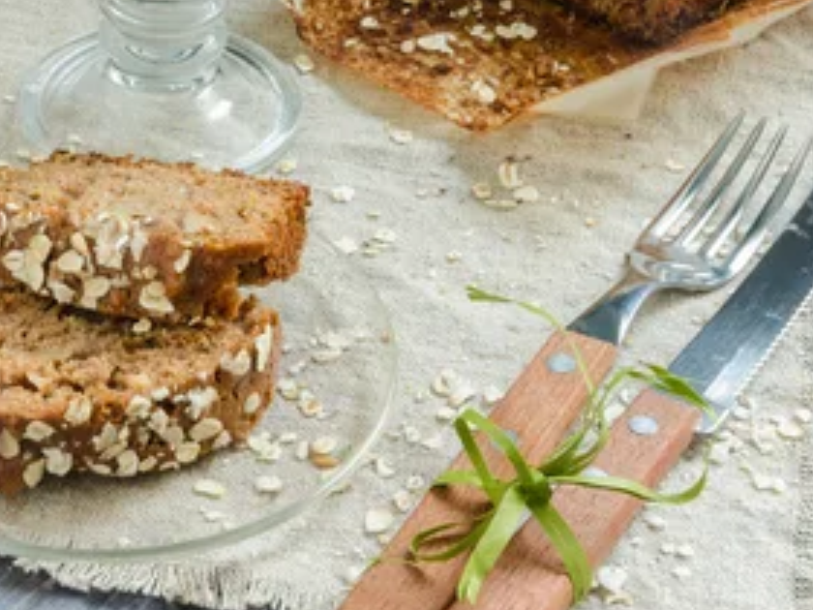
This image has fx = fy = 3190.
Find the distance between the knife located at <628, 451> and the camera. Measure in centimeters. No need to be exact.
64 centimeters
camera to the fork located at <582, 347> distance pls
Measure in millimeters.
670 millimeters
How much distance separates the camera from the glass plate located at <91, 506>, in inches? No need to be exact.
25 inches
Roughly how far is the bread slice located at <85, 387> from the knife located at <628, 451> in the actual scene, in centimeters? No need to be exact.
11 centimeters
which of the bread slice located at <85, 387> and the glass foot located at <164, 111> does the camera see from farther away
the glass foot
